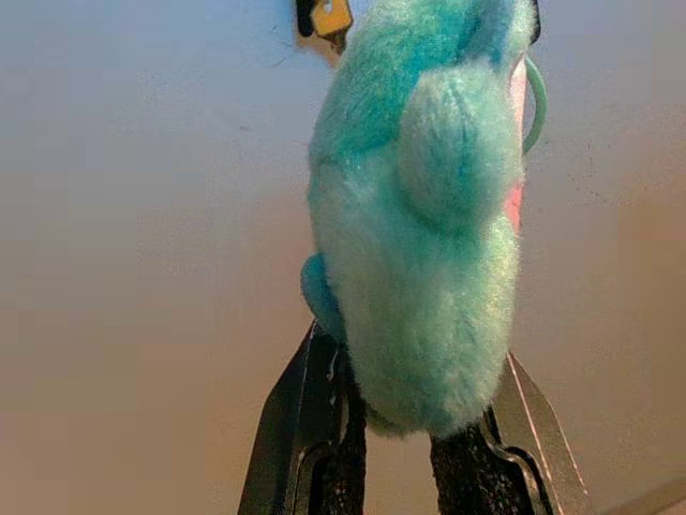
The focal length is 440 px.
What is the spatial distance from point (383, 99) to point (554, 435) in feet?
0.192

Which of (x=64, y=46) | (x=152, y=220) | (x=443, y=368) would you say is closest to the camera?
(x=443, y=368)

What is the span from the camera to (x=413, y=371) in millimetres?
62

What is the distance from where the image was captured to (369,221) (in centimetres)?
6.1

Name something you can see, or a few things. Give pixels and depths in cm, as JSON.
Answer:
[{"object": "plush", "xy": [424, 215], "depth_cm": 5.9}]

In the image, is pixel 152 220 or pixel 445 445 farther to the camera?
pixel 152 220

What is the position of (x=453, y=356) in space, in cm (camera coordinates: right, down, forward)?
(1.5, 1.4, 6.1)

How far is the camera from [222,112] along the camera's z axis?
26.2cm

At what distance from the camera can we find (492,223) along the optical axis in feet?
0.202

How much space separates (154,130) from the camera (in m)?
0.260

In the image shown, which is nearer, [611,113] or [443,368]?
[443,368]

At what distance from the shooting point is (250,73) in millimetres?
255

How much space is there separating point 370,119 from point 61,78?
247 mm

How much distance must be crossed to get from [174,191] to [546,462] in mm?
269

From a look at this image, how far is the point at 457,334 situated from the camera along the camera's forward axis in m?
0.061

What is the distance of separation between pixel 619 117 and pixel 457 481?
33.7 cm

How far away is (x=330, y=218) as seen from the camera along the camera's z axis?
6.6 cm

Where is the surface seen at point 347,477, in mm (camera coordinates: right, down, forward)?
(0, 34, 67)
